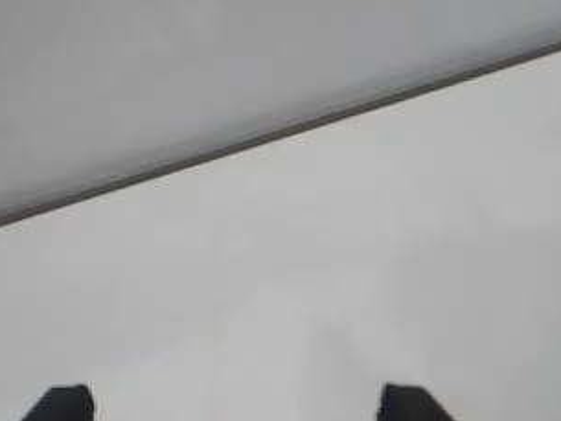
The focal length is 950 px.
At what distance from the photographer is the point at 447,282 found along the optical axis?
30.1 centimetres

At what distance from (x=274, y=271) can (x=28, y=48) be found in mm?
103

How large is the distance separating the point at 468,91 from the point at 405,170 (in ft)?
0.130

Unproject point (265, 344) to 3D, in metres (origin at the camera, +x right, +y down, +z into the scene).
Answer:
(-0.004, 0.040, 0.282)

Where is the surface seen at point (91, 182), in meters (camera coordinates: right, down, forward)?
(-0.061, -0.009, 0.304)

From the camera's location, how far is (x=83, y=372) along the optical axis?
27.0 centimetres

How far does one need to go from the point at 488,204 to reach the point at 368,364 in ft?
0.230

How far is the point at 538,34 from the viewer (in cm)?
34.4

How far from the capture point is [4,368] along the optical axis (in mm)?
266

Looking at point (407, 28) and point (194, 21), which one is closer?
point (194, 21)

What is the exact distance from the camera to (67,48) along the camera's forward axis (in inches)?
9.47

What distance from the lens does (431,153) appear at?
0.319 m

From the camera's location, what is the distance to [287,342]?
284 mm

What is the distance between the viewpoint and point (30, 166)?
282mm

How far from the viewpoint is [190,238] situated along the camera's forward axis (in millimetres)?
292

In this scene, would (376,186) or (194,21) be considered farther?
(376,186)

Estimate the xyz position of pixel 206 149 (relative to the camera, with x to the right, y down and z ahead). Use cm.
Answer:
(-2.5, -2.0, 31.7)

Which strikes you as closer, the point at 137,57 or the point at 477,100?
the point at 137,57

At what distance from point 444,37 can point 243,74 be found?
74 millimetres

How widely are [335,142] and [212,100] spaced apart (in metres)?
0.046

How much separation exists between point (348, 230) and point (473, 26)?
0.267 feet
